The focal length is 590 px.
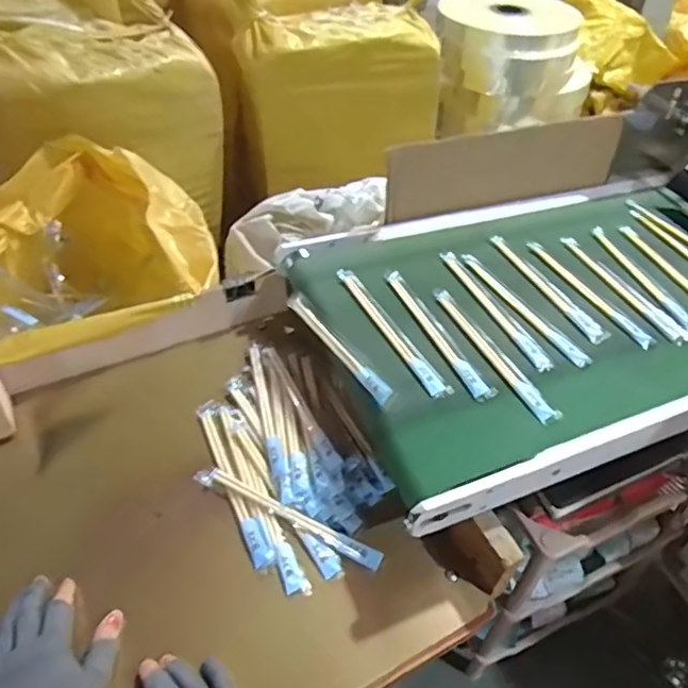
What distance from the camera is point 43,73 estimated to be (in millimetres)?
942

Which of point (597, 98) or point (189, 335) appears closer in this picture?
point (189, 335)

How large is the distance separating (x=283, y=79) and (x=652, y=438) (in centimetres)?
93.1

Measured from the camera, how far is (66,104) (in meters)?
0.992

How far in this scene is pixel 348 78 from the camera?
1174mm

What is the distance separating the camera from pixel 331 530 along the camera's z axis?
2.076 ft

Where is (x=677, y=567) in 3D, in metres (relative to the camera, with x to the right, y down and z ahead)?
(0.572, 0.383, 0.982)

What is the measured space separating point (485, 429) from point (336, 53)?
0.859m

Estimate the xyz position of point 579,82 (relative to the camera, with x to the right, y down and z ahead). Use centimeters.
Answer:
(66.6, -74.1, 162.1)

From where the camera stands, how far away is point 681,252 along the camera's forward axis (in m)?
0.823

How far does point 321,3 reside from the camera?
1372 millimetres

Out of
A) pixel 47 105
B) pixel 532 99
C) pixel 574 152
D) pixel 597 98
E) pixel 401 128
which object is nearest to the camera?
pixel 574 152

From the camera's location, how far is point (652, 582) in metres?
1.045

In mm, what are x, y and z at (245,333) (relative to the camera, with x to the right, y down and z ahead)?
(-134, -15, 835)

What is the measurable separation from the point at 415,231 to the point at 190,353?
0.350 meters

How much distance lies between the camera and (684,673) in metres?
0.970

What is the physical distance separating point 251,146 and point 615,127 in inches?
36.06

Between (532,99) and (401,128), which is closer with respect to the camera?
(401,128)

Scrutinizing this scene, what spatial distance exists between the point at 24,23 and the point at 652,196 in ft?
3.643

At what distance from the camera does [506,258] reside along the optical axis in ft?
2.582

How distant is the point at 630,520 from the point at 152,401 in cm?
61.2

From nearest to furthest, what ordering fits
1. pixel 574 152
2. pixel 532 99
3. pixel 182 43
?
pixel 574 152, pixel 182 43, pixel 532 99

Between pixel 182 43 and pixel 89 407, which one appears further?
pixel 182 43
